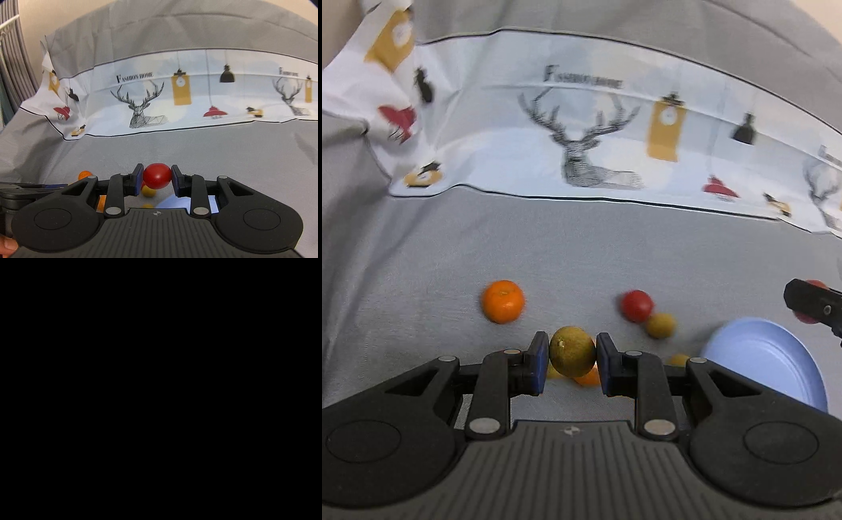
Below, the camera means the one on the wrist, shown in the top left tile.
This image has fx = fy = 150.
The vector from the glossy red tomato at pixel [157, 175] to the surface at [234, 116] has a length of 39.6 centimeters.
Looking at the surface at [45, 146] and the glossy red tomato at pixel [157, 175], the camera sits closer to the glossy red tomato at pixel [157, 175].
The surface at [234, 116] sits 43.0 centimeters from the camera.
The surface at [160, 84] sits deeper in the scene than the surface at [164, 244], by 47.0 centimeters.
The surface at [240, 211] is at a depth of 5.2 centimeters.
